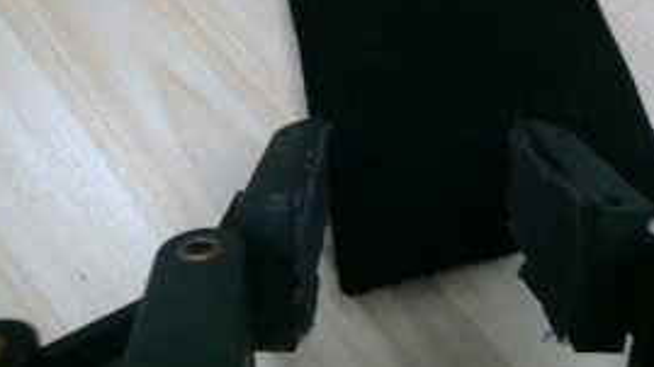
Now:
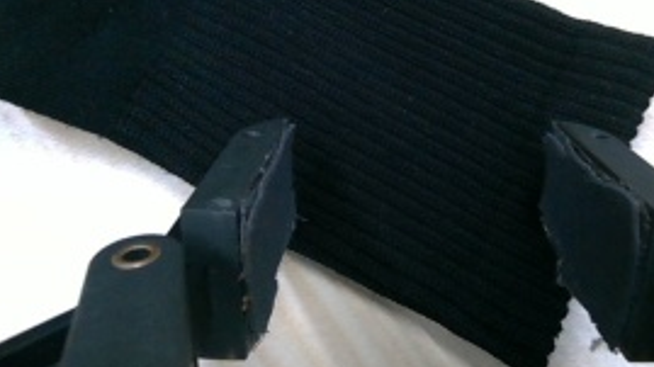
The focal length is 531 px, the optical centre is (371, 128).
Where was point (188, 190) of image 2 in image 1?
hidden
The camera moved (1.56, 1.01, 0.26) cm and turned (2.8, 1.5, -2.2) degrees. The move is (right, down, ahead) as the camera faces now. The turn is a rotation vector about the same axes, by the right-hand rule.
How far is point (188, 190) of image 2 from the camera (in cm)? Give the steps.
Same point in image 1: hidden, so can't triangulate
Estimated depth ≈ 10.3 cm
